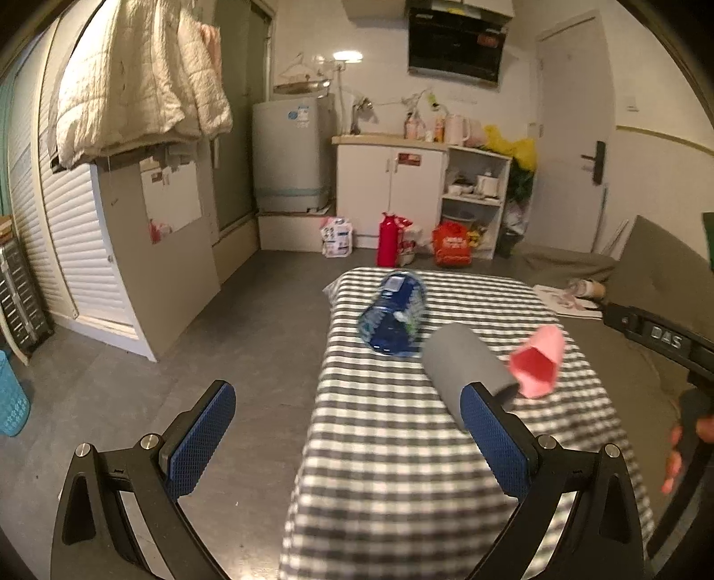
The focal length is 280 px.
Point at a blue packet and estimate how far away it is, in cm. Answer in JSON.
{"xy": [390, 323], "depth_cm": 30.3}
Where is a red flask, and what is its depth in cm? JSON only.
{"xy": [390, 230], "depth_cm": 148.6}
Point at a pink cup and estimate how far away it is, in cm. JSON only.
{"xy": [534, 363], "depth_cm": 27.1}
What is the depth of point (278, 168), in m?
1.604
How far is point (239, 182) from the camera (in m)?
1.568
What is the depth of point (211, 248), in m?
1.317
